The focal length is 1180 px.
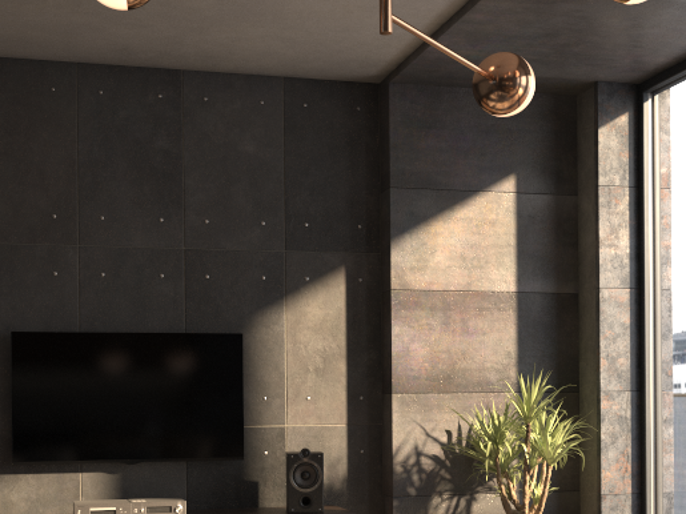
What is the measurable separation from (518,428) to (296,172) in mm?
1976

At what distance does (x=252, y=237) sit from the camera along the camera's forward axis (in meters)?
6.88

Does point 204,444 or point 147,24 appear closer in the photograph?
point 147,24

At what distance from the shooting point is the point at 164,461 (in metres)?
6.50

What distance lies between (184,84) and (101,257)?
110 centimetres

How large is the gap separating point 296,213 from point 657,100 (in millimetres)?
2179

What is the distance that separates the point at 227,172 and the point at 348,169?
0.72 meters

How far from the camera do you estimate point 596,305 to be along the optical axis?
6864 millimetres

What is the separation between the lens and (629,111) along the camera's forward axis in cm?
702

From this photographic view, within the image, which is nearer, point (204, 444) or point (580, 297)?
point (204, 444)

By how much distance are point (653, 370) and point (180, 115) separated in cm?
309

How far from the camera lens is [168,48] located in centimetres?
651

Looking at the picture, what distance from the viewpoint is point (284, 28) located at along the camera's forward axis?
20.3ft

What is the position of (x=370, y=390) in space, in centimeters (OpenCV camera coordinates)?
(17, 79, 695)

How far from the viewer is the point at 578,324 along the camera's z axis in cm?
713

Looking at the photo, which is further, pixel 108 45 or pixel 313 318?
pixel 313 318

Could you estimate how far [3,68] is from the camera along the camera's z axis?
664 cm

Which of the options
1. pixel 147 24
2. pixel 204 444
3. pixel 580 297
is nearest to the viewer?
pixel 147 24

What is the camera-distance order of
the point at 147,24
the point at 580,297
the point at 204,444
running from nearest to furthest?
the point at 147,24 → the point at 204,444 → the point at 580,297

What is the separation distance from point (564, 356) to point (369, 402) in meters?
1.22

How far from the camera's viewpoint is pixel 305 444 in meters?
6.81

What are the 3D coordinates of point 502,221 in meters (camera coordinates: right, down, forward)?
(0.96, -0.21, 7.09)

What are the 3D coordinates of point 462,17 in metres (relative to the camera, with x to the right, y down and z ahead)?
(0.58, -1.14, 5.88)
